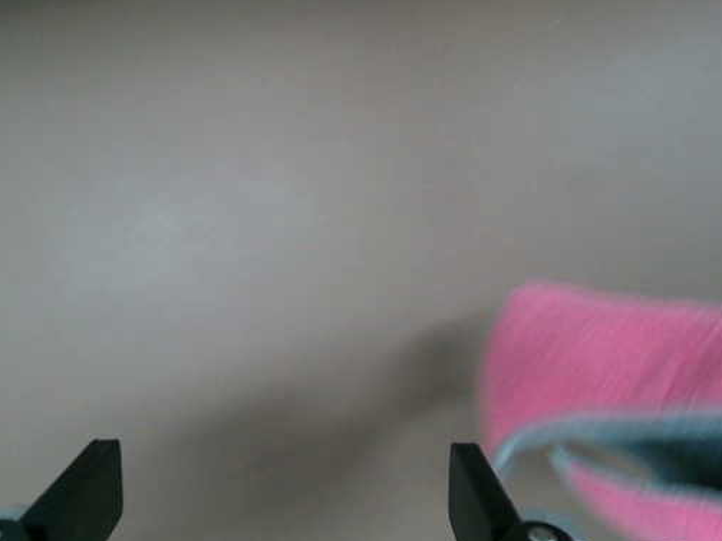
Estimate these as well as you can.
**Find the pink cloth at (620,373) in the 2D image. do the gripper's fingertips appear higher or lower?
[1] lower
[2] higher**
1

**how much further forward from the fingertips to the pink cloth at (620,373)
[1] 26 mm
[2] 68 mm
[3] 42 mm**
2

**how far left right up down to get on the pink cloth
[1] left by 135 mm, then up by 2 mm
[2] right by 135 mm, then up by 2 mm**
2

